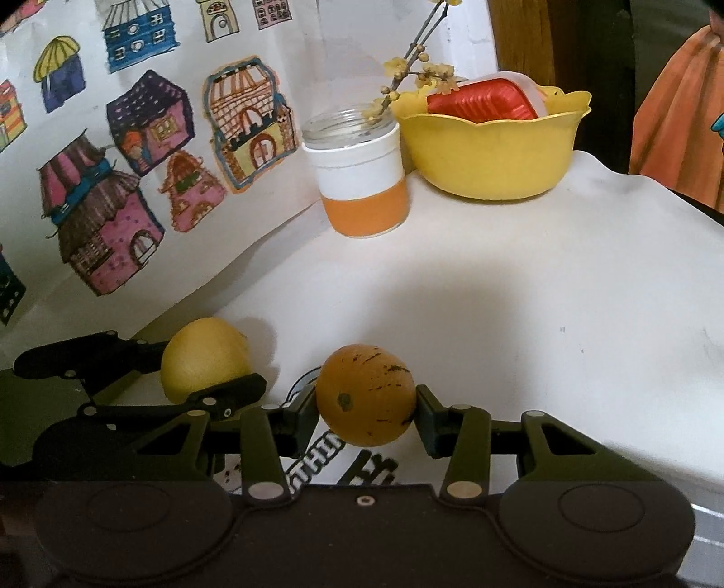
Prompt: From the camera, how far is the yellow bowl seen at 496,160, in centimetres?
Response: 24.2 centimetres

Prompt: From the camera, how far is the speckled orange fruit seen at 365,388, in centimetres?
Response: 12.4 centimetres

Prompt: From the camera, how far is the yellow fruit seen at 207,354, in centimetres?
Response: 17.4 centimetres

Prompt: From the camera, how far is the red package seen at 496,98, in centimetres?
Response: 22.5 centimetres

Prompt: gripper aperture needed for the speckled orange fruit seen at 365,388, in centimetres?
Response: 3.9 centimetres

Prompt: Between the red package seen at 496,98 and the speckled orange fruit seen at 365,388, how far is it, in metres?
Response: 0.253 metres

